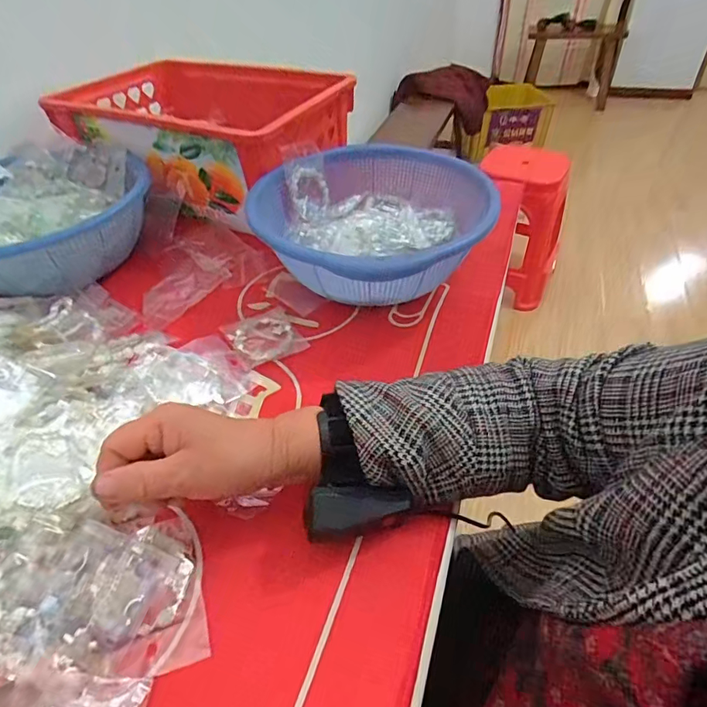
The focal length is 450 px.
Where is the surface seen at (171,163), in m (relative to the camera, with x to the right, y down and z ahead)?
(-0.225, -0.235, 0.560)

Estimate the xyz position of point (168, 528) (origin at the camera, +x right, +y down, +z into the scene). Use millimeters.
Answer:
(-128, 121, 313)

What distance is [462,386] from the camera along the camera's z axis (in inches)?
12.94

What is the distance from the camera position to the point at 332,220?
50.7cm

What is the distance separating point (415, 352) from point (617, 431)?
212 millimetres

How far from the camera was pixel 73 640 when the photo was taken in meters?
0.27

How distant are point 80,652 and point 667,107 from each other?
9.063 ft

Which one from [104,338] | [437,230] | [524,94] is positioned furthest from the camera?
[524,94]

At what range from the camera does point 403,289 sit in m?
0.42

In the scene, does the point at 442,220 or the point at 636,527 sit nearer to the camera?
the point at 636,527

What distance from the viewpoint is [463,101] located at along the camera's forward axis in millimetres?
1606

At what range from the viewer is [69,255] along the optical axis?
0.47 metres

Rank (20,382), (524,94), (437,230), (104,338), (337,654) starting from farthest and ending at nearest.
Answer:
(524,94) > (437,230) > (104,338) > (20,382) > (337,654)

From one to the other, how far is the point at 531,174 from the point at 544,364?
1.14 meters

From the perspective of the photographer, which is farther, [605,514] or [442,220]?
[442,220]

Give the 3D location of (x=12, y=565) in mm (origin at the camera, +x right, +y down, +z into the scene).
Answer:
(-207, 129, 275)

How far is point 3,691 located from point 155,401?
0.19 meters

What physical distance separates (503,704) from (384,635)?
87mm

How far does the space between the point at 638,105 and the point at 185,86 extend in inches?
88.75

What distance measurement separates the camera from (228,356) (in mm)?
436

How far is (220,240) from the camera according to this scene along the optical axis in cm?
59.2

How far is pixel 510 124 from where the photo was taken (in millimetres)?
1935

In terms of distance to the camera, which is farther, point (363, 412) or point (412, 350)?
point (412, 350)
